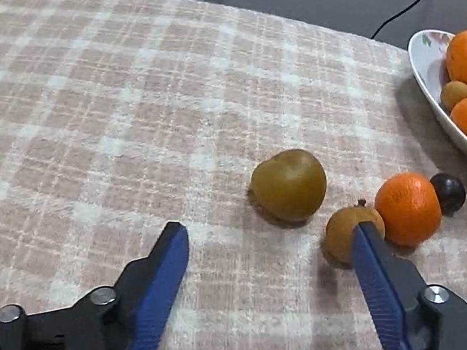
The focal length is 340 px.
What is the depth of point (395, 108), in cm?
23.9
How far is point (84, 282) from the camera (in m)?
0.113
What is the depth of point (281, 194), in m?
0.145
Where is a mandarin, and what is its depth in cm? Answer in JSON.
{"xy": [408, 208], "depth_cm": 14.7}
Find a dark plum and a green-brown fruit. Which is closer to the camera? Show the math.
Dark plum: pixel (448, 193), depth ≈ 17.8 cm
Green-brown fruit: pixel (288, 185), depth ≈ 14.4 cm
Depths: 14.4 < 17.8
Closer: green-brown fruit
